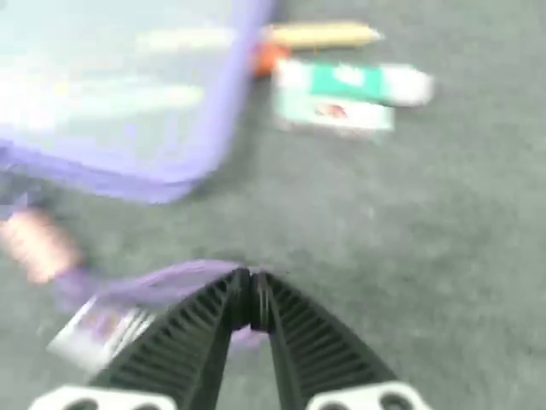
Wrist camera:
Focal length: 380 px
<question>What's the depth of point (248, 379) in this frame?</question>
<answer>17.1 cm</answer>
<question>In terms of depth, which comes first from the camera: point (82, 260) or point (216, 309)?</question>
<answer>point (216, 309)</answer>
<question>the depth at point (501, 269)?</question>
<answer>19.7 cm</answer>
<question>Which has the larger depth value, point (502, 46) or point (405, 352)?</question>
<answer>point (502, 46)</answer>
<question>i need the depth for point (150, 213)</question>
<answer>19.1 cm</answer>
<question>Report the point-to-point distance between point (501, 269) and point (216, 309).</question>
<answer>15.7 cm</answer>
